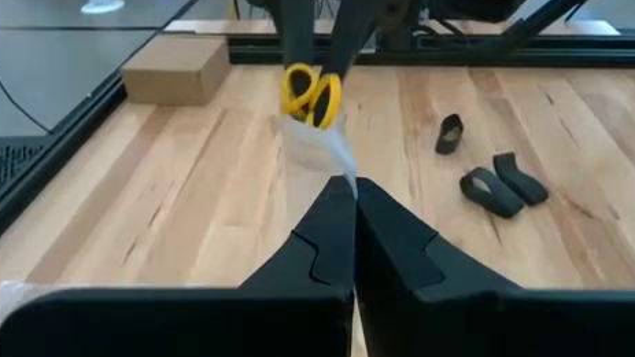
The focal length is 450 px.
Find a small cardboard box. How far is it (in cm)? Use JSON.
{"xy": [176, 72], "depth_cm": 54.0}
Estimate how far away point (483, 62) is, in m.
0.62
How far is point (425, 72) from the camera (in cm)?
61.9
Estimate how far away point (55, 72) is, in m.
2.44
